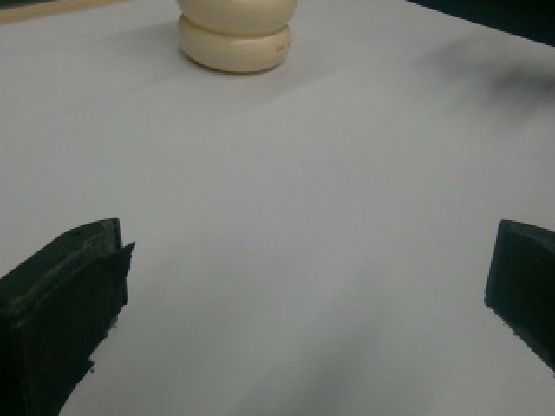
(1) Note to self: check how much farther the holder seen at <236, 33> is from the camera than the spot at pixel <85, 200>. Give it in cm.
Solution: 9.4 cm.
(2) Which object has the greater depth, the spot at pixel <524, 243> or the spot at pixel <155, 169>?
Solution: The spot at pixel <155, 169>.
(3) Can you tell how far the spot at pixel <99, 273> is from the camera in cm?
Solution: 7.2 cm.
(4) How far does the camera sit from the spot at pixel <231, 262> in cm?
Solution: 19.1 cm.
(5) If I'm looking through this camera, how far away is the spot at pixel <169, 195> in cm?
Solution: 21.9 cm.
